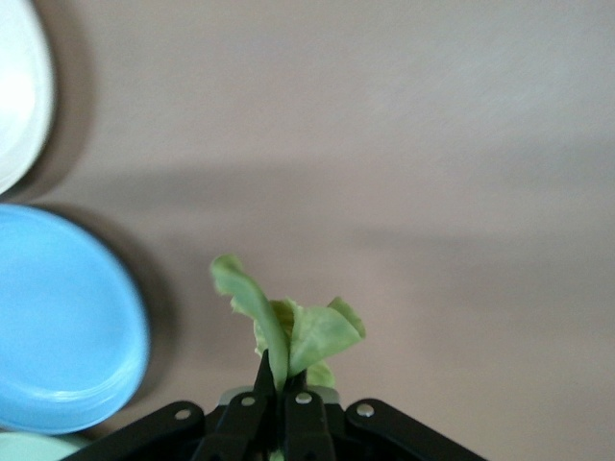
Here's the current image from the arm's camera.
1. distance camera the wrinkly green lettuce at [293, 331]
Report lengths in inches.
About 5.7 in.
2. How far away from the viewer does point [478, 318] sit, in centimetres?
About 29.0 cm.
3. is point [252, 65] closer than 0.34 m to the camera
Yes.
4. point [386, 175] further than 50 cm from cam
No.
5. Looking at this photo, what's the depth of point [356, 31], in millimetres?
About 246 mm.
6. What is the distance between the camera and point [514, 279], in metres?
About 0.281 m.
